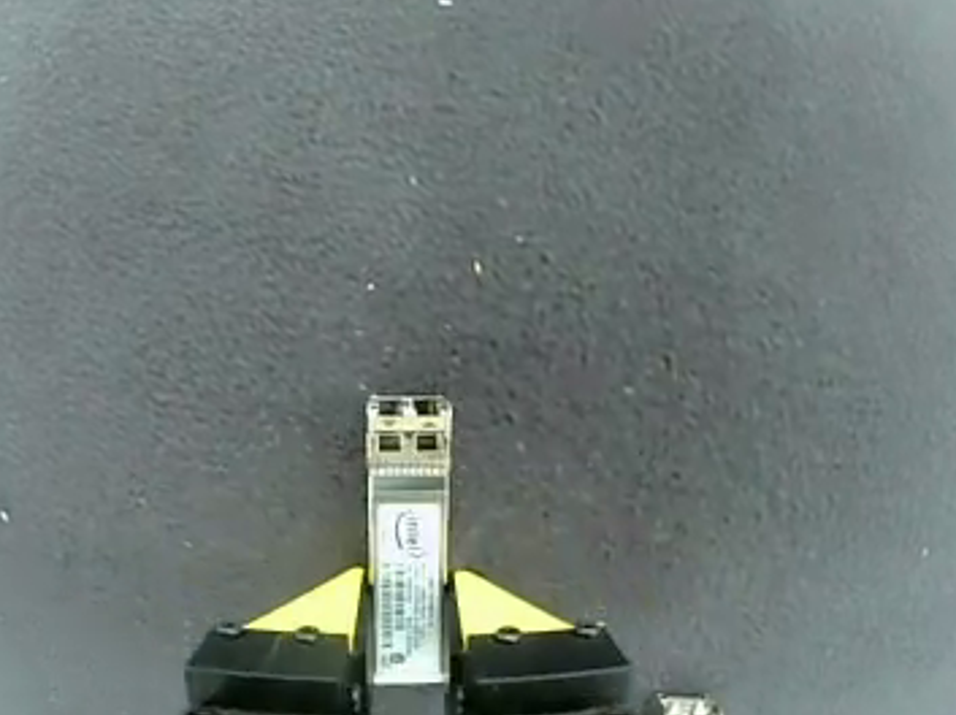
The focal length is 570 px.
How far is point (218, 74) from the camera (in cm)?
10.9
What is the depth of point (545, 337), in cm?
10.2
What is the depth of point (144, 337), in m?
0.112
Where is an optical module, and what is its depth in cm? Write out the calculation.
Location: (407, 483)
Endpoints: (366, 541), (448, 541)
Size in the image = 448 - 366 = 82 px
Actual size: about 1.5 cm
Depth = focal length * actual size / size in the image = 570 * 1.5 / 82 = 10.4 cm
